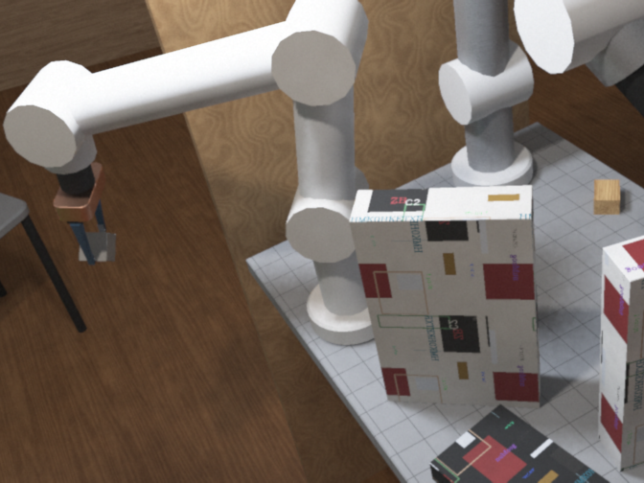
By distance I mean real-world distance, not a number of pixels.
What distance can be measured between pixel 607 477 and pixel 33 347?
1.883m

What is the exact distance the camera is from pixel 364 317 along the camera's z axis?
119.1 centimetres

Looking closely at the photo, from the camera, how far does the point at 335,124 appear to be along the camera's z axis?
0.996m

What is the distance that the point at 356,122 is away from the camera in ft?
4.585

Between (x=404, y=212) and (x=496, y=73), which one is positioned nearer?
(x=404, y=212)

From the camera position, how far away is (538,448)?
985 millimetres

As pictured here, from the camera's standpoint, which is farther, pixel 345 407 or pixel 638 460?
pixel 345 407

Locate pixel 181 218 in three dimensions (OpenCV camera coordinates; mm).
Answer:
(-463, -77, 2812)

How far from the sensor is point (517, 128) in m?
1.571

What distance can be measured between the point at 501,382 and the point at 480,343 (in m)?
0.072

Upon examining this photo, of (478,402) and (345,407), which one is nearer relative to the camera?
(478,402)

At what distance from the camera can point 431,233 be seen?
2.999 ft

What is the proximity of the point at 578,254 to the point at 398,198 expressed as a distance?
434 mm

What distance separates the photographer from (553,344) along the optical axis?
1139 mm

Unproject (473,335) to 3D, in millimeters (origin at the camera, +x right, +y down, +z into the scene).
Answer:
(176, 109, 1004)

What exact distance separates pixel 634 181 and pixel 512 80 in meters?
1.393

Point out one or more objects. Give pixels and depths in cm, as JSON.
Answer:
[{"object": "cube", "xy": [101, 246], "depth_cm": 122.7}, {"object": "box", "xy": [451, 292], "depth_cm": 96.6}, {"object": "block", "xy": [607, 196], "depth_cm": 129.9}]

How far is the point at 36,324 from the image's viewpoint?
2537mm
